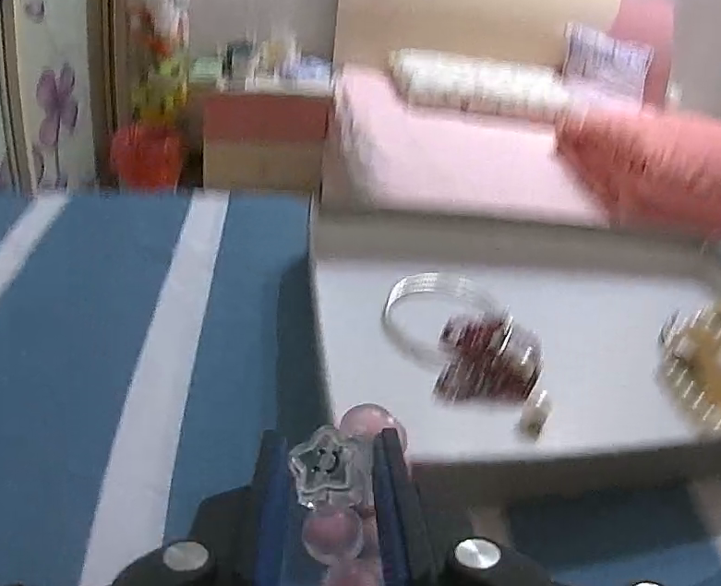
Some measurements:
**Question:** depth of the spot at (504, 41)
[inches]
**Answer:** about 80.3 inches

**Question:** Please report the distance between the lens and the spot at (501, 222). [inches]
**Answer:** about 14.8 inches

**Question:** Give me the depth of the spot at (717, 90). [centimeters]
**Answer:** about 226.2 centimeters

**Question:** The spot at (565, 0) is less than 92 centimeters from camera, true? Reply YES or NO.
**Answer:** NO

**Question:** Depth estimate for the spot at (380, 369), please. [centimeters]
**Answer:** about 27.6 centimeters

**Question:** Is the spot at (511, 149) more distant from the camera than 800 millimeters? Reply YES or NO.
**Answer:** YES

